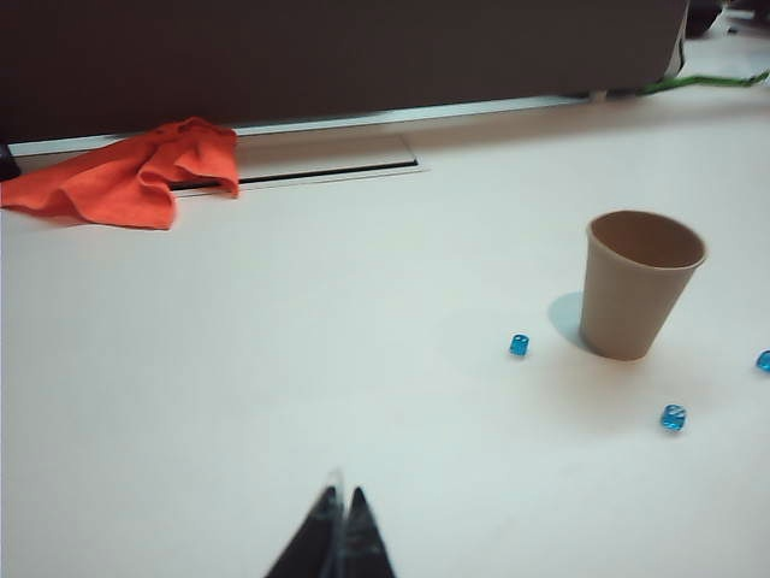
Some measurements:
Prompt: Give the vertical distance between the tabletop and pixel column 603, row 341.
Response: 15 mm

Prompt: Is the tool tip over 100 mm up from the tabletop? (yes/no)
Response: yes

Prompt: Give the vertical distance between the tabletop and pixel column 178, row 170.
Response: 19 mm

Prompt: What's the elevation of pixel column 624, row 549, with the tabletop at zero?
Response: 0 mm

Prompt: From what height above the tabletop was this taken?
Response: 299 mm

